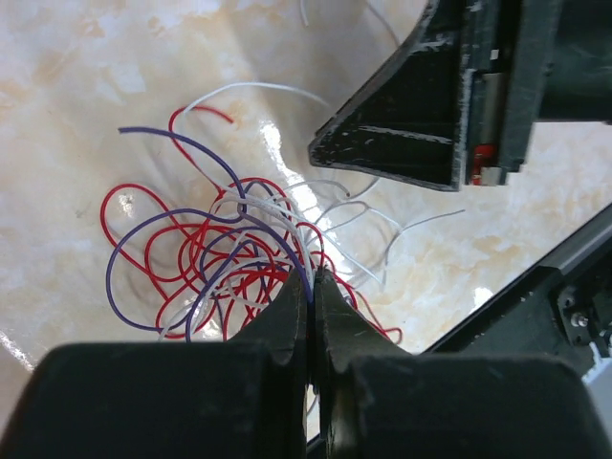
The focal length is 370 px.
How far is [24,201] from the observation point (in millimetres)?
176

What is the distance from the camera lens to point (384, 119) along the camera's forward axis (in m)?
0.173

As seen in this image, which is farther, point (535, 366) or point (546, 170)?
point (546, 170)

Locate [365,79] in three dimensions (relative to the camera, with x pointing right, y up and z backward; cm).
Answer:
(3.5, 9.6, -23.8)

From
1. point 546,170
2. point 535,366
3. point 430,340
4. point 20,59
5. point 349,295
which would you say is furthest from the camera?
point 546,170

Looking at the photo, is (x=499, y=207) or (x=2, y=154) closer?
(x=2, y=154)

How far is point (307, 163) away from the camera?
0.229 m

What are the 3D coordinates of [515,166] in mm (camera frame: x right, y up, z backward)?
(83, 26, -150)

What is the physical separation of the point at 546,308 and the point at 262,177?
278 millimetres

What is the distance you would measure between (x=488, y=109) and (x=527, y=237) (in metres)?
0.206

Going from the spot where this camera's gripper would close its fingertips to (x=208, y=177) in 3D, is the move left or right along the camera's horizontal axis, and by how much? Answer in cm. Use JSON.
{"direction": "left", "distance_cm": 5.8}

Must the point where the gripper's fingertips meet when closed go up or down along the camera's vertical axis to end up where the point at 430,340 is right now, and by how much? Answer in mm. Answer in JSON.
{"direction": "down", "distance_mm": 65}

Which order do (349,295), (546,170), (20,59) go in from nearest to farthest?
(20,59) < (349,295) < (546,170)

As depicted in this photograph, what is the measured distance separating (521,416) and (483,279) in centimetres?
29.4

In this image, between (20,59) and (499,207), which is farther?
(499,207)

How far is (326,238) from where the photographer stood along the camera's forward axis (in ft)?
0.786

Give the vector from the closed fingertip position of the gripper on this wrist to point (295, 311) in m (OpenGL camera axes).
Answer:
(-0.005, -0.002, 0.052)

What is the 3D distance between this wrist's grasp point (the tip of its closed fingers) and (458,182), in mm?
78

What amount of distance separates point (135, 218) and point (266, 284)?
0.081m

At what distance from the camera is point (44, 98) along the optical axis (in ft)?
0.574

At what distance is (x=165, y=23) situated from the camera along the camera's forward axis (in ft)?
0.626

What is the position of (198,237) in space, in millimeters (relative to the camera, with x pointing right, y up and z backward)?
(-63, -4, -208)

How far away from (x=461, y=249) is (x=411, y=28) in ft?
0.527

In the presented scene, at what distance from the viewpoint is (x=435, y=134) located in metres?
0.164

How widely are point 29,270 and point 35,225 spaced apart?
0.073ft

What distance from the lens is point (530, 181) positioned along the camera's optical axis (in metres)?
0.305

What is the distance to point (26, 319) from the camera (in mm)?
182
